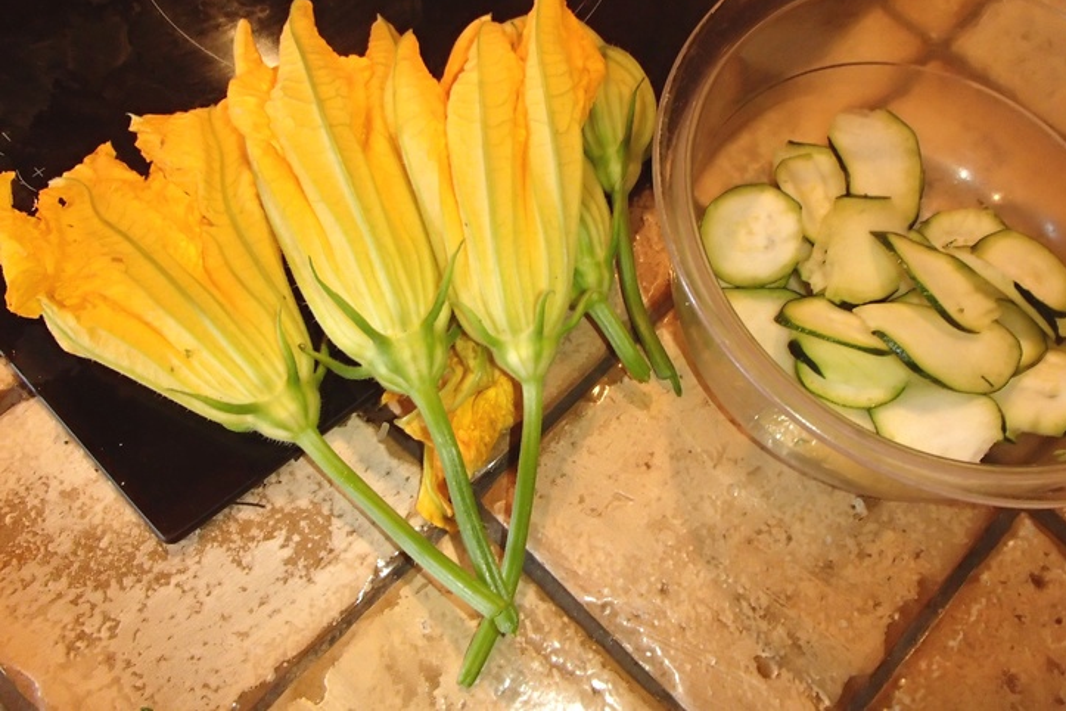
<question>In the real world which is larger: the green flower stem located at (x=515, y=524) or the zucchini slice with green skin located at (x=945, y=347)? Reply in plain English.</question>
<answer>Setting the green flower stem located at (x=515, y=524) against the zucchini slice with green skin located at (x=945, y=347), the bigger one is the green flower stem.</answer>
<question>Compute the depth of the zucchini slice with green skin located at (x=945, y=347) in camera coordinates. No need to be exact. Reply in plain English.</question>
<answer>The zucchini slice with green skin located at (x=945, y=347) sits 419 mm from the camera.</answer>
<question>Calculate the distance from the zucchini slice with green skin located at (x=945, y=347) to the green flower stem located at (x=515, y=524). No need to be exact. Reply in plain English.</question>
<answer>The zucchini slice with green skin located at (x=945, y=347) and the green flower stem located at (x=515, y=524) sit about 139 mm from each other.</answer>
<question>Camera distance of the yellow squash blossom located at (x=506, y=201)? No need to be exact. Reply in plain English.</question>
<answer>The depth of the yellow squash blossom located at (x=506, y=201) is 396 mm.</answer>
<question>what is distance of the green flower stem located at (x=515, y=524) to the camera
No need to be exact. Reply in plain English.</question>
<answer>In this image, the depth of the green flower stem located at (x=515, y=524) is roughly 412 mm.</answer>
